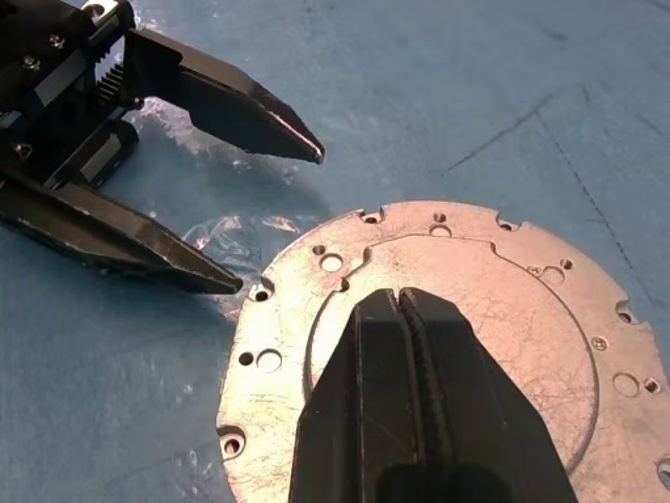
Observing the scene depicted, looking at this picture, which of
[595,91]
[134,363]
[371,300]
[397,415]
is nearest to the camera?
[397,415]

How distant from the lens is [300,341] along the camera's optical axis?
0.115 metres

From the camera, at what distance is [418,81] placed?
21.1 cm

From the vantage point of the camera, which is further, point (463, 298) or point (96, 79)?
point (96, 79)

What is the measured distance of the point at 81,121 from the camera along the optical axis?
16.5 centimetres

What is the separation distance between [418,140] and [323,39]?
7.2 cm

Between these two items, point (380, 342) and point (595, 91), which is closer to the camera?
point (380, 342)

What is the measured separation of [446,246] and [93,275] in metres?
0.108

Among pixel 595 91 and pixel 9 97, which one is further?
pixel 595 91

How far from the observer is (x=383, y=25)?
232mm

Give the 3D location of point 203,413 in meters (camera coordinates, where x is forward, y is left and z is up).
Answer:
(0.137, 0.035, -0.043)

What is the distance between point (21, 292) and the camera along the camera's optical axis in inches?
6.21

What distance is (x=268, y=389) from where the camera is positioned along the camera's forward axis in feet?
0.357

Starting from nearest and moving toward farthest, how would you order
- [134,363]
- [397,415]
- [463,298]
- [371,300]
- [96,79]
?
[397,415]
[371,300]
[463,298]
[134,363]
[96,79]

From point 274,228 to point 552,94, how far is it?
0.127 metres

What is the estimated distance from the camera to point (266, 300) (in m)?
0.123

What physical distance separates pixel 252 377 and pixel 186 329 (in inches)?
1.83

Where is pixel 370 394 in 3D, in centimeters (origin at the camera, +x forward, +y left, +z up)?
(6.6, -0.5, -1.8)

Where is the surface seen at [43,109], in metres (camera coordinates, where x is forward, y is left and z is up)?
(0.146, 0.083, 0.041)

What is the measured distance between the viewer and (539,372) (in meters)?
0.108

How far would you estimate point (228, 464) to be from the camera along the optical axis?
0.330ft

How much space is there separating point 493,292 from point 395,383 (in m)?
0.059

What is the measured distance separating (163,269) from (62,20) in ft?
0.264
